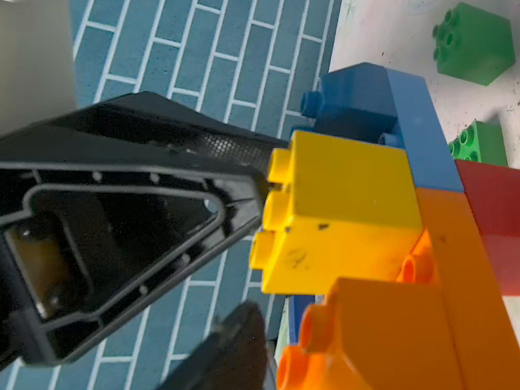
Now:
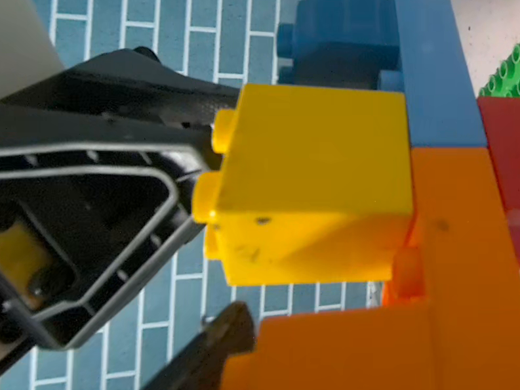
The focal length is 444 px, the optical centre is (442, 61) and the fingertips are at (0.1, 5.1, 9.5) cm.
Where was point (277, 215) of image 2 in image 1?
[334, 223]
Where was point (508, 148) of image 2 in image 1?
[477, 194]
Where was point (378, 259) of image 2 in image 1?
[386, 268]
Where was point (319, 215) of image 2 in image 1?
[362, 226]
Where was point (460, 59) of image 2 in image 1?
[440, 131]
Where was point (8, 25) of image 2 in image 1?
[52, 63]
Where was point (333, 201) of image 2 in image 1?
[371, 216]
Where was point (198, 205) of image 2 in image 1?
[271, 214]
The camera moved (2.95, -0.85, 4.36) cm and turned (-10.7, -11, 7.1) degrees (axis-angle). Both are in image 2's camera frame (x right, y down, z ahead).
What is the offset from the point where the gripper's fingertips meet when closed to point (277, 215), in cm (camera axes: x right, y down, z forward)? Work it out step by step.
Match in image 1: (334, 223)
Lens distortion: small
Without the rotation = (334, 223) rotated by (10.7, 11, -7.1) degrees = (439, 137)
Disparity in x = 439 - 277 = 162 px
Pixels from centre = 439 - 442 = -3 px
Depth = (focal length * move right - pixels from centre * move ahead) / disparity = (444 * 2.95 - (-3) * 4.36) / 162 = (1309.8 - (-13.08)) / 162 = 1322.88 / 162 = 8.2 cm
Right of the camera ~ -3.0 cm
Down from the camera ~ 2.6 cm
Offset = (right, down, depth) - fingertips = (-3.0, 2.6, 8.2) - (0.1, 5.1, 9.5) = (-3.1, -2.5, -1.3) cm
Is that point where the fingertips would close? no
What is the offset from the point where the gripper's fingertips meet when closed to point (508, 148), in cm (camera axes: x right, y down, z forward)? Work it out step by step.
Match in image 1: (477, 194)
Lens distortion: small
Without the rotation = (477, 194) rotated by (10.7, 11, -7.1) degrees = (574, 100)
Disparity in x = 574 - 508 = 66 px
Pixels from centre = 574 - 442 = 132 px
Depth = (focal length * move right - pixels from centre * move ahead) / disparity = (444 * 2.95 - 132 * 4.36) / 66 = (1309.8 - 575.52) / 66 = 734.28 / 66 = 11.1 cm
Right of the camera ~ 1.7 cm
Down from the camera ~ 2.0 cm
Offset = (right, down, depth) - fingertips = (1.7, 2.0, 11.1) - (0.1, 5.1, 9.5) = (1.6, -3.1, 1.6) cm
Is that point where the fingertips would close? no
